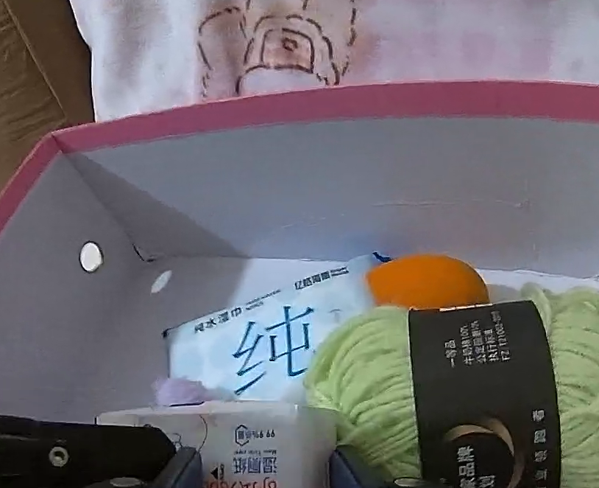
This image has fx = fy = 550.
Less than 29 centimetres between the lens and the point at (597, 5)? yes
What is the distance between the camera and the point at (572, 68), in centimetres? It's roughly 19.7 centimetres from the lens.
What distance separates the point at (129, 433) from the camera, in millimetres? 129 millimetres.
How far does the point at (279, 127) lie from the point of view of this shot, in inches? It's about 9.2 inches away.
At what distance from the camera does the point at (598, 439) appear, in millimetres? Looks like 137 millimetres.
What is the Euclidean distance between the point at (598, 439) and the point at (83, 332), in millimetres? They're about 274 millimetres apart.
